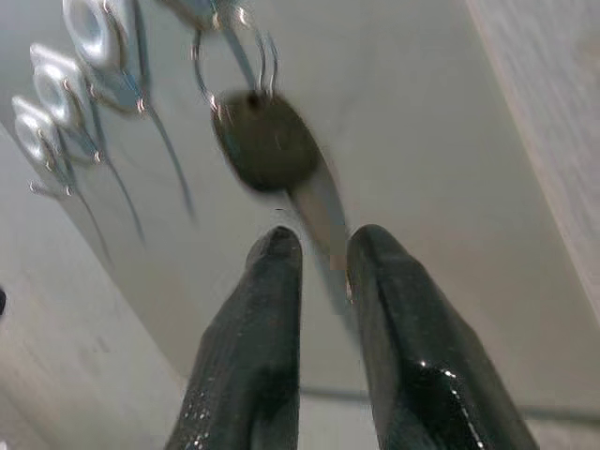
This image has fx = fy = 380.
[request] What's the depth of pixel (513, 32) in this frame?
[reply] About 8.2 centimetres
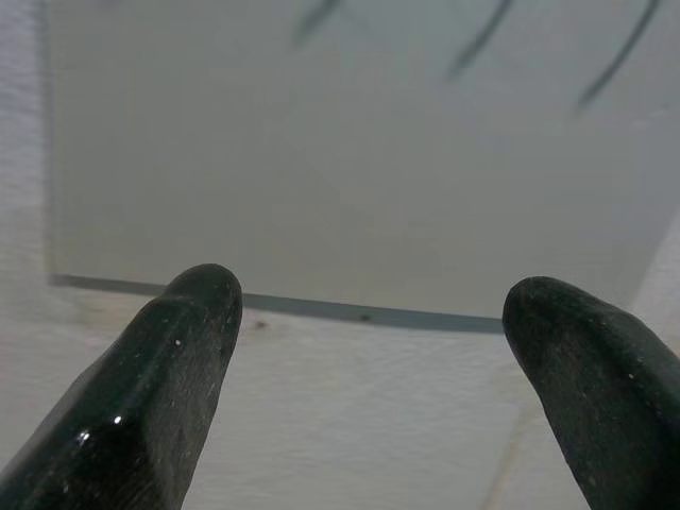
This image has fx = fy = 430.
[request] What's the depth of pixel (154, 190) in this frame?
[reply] About 16.2 centimetres
